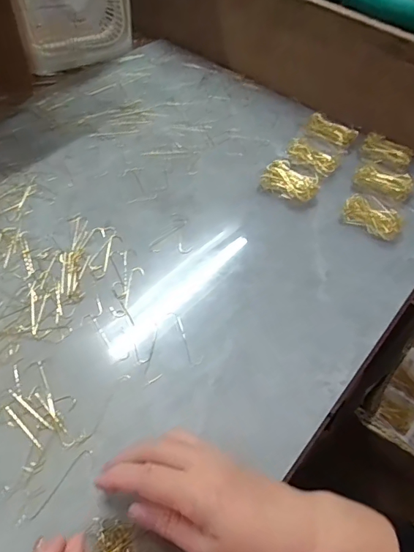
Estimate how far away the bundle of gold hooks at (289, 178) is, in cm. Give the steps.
Edges: (263, 171), (317, 192)
True size ≈ 7.4 cm
Apparent size = √((317 - 263)² + (192 - 171)²) = 58 px
Focal length ≈ 440 px
Depth = focal length · true size / apparent size = 440 · 7.4 / 58 = 56.1 cm
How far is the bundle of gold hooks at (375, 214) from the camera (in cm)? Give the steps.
Edges: (344, 203), (401, 230)
True size ≈ 7.6 cm
Apparent size = √((401 - 344)² + (230 - 203)²) = 63 px
Depth = focal length · true size / apparent size = 440 · 7.6 / 63 = 53.1 cm
